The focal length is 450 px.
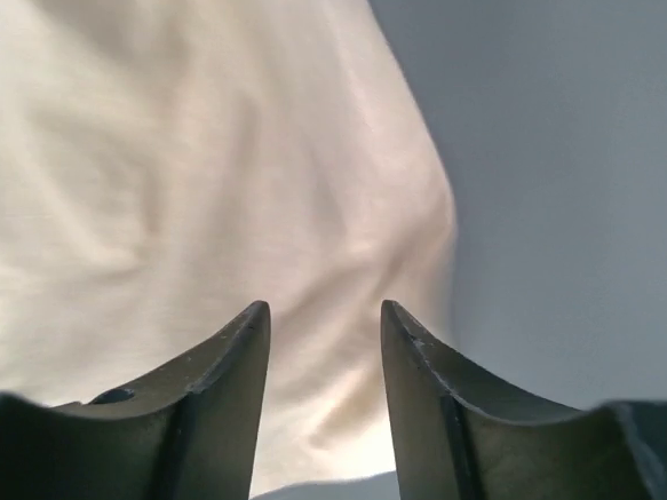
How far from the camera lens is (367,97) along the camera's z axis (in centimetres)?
17.7

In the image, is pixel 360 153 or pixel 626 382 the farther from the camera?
pixel 626 382

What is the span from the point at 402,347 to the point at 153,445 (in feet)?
0.228

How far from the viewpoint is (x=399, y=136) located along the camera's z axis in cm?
18.2

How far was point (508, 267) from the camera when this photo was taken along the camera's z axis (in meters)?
0.200

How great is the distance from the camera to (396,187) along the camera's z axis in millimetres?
189

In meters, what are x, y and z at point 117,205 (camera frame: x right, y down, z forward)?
(-0.093, -0.019, 0.192)

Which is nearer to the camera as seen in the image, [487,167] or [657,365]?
[487,167]

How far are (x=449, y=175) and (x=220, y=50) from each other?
0.104 metres

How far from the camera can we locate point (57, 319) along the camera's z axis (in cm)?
21.1

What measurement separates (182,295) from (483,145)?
14.8cm

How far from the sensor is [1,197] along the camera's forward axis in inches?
7.54

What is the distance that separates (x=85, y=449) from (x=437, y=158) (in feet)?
0.544

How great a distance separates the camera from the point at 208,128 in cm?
18.1

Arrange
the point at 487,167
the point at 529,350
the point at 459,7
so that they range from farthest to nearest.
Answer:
the point at 529,350, the point at 487,167, the point at 459,7

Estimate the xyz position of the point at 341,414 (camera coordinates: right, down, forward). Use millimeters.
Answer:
(4, 84, 228)

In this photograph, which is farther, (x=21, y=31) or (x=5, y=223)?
(x=5, y=223)

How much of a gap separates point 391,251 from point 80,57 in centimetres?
14.8

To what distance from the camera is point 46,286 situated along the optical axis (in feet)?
0.674

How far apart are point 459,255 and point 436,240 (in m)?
0.013

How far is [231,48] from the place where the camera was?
0.560 ft

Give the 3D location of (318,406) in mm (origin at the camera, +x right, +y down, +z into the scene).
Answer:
(-7, 79, 227)

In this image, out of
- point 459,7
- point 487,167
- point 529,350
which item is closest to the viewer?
point 459,7
